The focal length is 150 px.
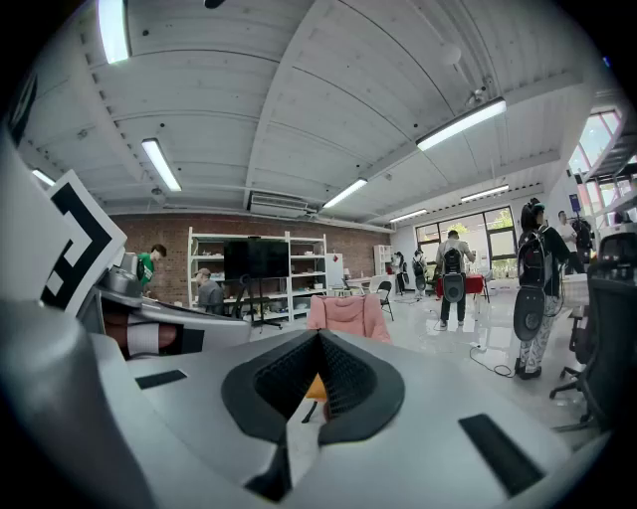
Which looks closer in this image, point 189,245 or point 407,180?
point 189,245

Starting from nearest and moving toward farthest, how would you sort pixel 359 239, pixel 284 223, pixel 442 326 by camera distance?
pixel 442 326 → pixel 284 223 → pixel 359 239

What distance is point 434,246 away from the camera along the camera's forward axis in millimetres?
4729

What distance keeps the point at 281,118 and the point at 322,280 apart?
3.423 metres

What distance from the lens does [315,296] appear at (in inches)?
56.16

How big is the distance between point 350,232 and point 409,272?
9.231 feet

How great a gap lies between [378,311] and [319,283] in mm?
2659

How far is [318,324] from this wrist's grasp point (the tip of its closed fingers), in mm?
1215

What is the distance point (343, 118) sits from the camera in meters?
1.443

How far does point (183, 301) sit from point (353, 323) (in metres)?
3.562

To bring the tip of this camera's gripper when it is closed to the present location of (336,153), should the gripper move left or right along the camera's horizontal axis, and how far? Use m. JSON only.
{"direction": "right", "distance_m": 0.279}

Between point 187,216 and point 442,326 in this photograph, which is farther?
point 187,216

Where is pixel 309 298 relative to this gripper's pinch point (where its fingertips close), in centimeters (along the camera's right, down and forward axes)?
(-24.1, 94.3, 336.2)

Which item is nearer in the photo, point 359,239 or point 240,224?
point 240,224

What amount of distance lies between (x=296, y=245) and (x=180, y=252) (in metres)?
2.856

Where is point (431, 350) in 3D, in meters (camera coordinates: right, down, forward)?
(1.459, 1.227, 1.508)

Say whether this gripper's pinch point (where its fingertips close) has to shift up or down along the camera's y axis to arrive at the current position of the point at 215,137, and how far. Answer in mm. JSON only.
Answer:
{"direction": "up", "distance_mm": 1650}

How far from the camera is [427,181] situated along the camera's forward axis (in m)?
2.728

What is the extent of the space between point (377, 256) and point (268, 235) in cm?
393.6

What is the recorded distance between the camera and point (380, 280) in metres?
4.111

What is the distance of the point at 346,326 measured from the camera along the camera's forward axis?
124.8cm

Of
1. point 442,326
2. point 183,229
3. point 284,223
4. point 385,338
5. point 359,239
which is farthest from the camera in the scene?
point 359,239

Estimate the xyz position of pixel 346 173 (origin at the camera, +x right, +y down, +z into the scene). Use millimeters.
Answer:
(521, -1592, 2643)

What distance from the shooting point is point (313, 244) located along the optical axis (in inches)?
170.17

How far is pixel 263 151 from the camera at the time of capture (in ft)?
6.307

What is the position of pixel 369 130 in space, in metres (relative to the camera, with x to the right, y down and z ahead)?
(0.669, -1.684, 1.612)

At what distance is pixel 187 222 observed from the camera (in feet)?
9.198
